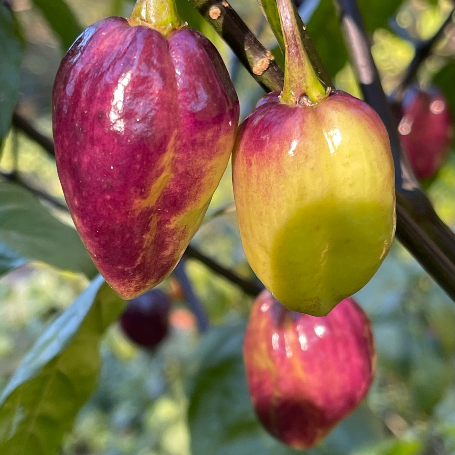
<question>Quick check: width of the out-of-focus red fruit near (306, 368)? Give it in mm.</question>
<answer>19 millimeters</answer>
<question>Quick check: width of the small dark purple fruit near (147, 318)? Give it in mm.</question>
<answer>15 millimeters</answer>
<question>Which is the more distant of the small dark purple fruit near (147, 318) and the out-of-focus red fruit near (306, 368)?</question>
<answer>The small dark purple fruit</answer>
